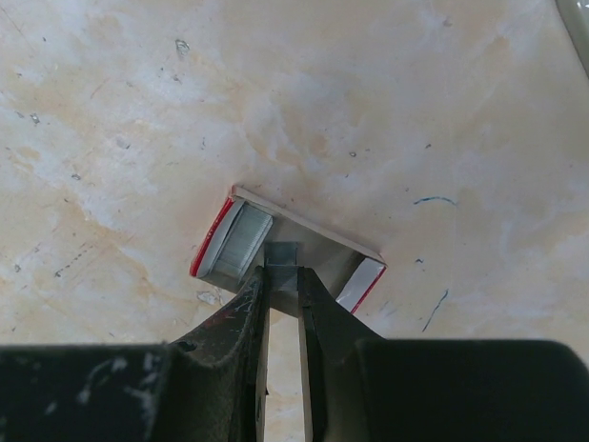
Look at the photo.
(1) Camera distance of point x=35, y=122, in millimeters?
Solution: Around 125 mm.
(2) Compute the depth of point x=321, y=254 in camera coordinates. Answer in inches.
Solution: It's 6.0 in away.
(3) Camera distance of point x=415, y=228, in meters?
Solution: The camera is 0.153 m from point x=415, y=228.
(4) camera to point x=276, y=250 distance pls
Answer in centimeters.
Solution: Close to 14.9 cm.
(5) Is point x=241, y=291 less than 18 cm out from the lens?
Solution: yes
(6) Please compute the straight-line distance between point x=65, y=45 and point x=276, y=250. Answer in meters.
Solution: About 0.098 m, straight-line.
